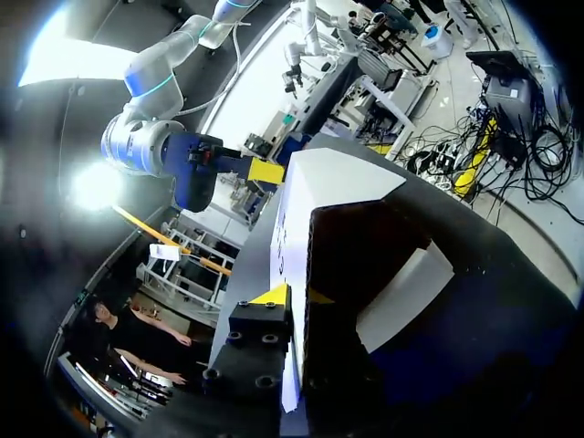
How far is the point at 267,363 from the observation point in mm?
53

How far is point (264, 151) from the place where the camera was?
430.5 cm

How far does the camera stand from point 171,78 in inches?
9.90

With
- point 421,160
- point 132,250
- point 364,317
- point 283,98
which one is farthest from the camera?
point 283,98

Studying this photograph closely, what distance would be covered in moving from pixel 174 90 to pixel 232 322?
42.2 centimetres

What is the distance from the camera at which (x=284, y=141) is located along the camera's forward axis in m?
4.286

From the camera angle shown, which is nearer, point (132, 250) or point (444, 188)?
point (444, 188)

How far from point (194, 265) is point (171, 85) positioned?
11.320ft

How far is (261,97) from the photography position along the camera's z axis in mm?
4042

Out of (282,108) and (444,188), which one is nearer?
(444,188)

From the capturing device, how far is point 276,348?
2.41 inches

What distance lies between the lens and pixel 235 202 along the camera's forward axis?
4811 millimetres

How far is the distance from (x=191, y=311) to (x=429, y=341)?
3.705m

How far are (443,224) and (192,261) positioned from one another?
3.728 m

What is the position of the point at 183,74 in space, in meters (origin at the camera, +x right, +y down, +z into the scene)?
(-2.278, -2.908, 2.723)

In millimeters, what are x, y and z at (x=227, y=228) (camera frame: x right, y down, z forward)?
(-1527, 331, 4286)

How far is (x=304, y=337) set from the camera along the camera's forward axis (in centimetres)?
6.5

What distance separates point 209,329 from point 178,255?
2.730 metres

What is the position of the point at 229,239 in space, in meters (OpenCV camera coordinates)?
(-1.391, 0.548, 4.009)

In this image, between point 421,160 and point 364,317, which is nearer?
point 364,317

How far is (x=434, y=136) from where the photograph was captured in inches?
39.84

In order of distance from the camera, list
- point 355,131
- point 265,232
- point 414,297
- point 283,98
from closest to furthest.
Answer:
point 414,297
point 265,232
point 355,131
point 283,98

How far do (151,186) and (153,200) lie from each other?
40.2 cm
